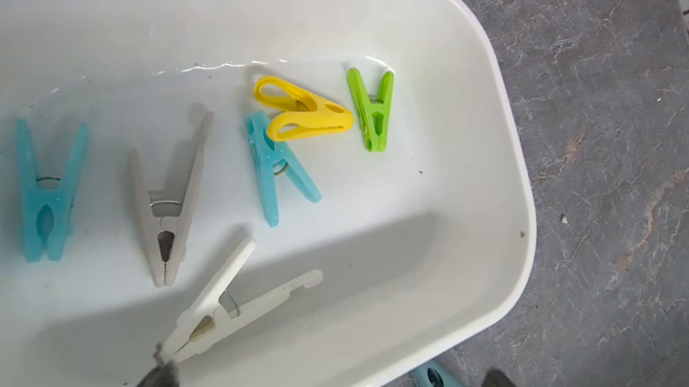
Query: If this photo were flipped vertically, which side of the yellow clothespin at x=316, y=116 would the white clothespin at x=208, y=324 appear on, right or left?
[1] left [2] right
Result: 1
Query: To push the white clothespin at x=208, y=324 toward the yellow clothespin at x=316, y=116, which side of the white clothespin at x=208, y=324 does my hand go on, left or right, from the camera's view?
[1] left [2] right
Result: 1
